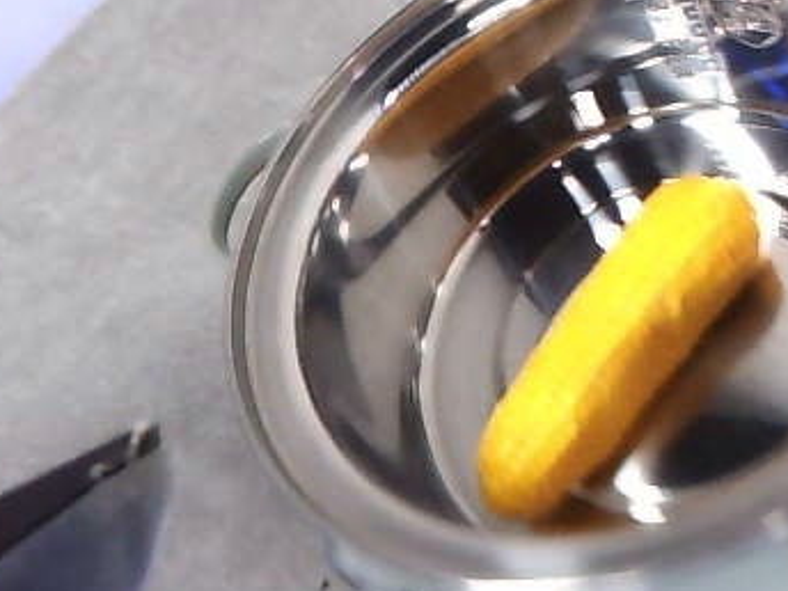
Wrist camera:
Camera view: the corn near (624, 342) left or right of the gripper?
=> right
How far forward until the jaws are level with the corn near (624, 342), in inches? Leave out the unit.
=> 7.0
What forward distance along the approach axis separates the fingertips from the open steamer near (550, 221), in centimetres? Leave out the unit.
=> 27.1
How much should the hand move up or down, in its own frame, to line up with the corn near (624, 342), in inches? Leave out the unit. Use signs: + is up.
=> -2.8
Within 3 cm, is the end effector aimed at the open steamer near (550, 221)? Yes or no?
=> no
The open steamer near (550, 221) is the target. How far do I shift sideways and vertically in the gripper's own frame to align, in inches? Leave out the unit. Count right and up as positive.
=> [0.3, -2.5]
